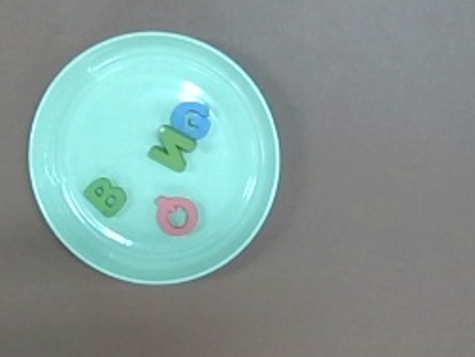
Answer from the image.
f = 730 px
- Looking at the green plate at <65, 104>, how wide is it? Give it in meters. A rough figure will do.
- It measures about 0.20 meters.
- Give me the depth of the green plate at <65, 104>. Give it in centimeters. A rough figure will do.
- Close to 58 centimeters.
